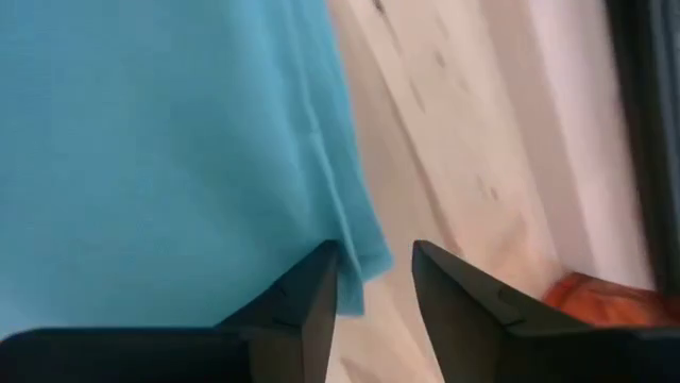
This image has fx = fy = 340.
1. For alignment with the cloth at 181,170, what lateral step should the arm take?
Close to 60 mm to the left.
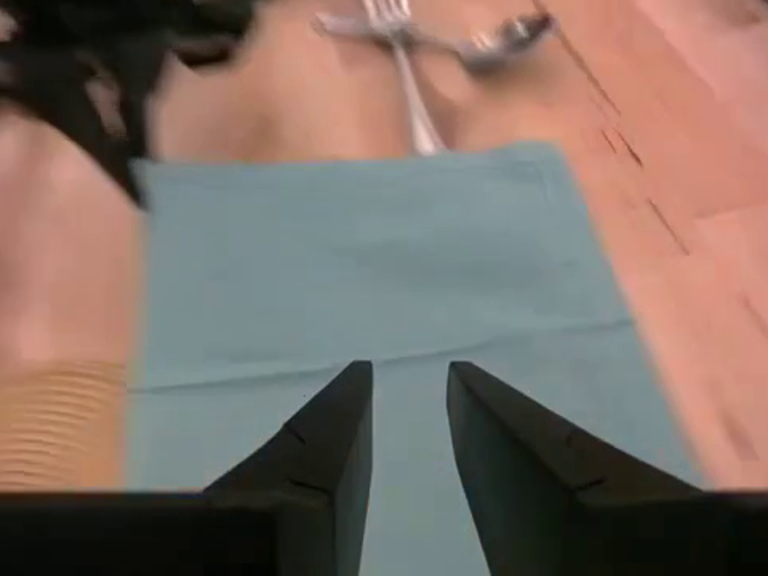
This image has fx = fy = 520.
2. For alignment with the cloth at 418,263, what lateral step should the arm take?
Close to 17 mm to the right.
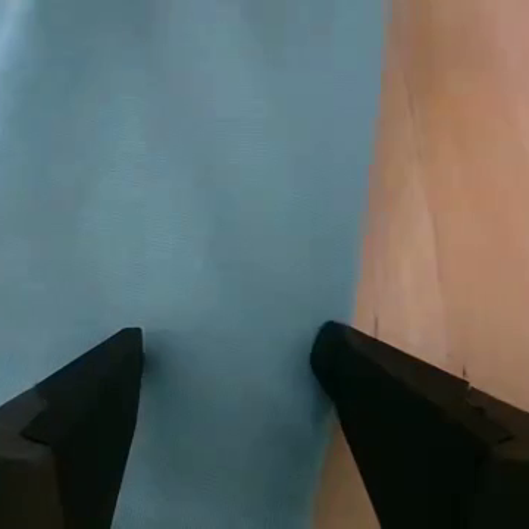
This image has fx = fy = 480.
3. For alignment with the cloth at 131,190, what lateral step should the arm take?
Close to 27 mm to the left.
